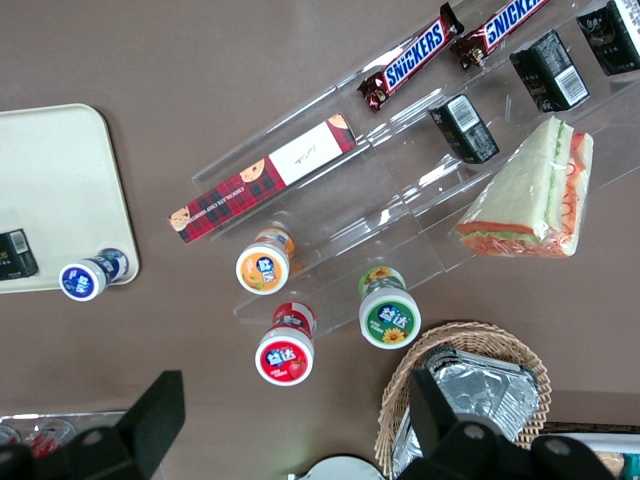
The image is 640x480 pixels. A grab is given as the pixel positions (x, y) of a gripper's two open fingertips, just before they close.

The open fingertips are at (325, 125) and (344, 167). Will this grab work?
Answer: No

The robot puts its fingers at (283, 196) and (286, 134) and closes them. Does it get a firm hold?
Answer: Yes

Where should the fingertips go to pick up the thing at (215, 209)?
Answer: [[250, 156], [277, 200]]

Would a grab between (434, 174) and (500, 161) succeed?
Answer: No

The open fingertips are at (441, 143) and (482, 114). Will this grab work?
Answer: Yes

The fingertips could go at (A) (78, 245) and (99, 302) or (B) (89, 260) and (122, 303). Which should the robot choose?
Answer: A

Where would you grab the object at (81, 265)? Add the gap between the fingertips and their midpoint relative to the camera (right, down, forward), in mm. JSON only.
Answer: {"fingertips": [[76, 252], [108, 296]], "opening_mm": 75, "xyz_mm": [-328, 48, 542]}

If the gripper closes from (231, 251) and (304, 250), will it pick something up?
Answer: Yes

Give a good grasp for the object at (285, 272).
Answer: [[237, 244], [296, 278]]

